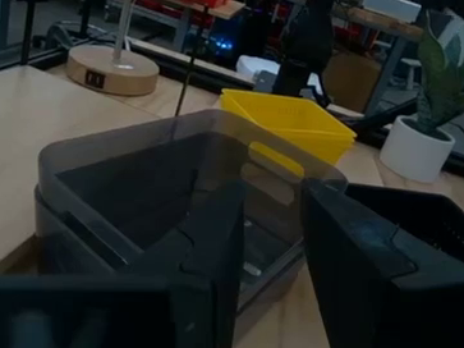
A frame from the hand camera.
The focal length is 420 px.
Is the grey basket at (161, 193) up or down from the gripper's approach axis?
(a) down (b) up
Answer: a
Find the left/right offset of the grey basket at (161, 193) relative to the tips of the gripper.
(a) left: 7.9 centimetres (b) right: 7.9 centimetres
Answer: a
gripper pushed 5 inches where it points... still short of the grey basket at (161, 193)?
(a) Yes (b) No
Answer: a
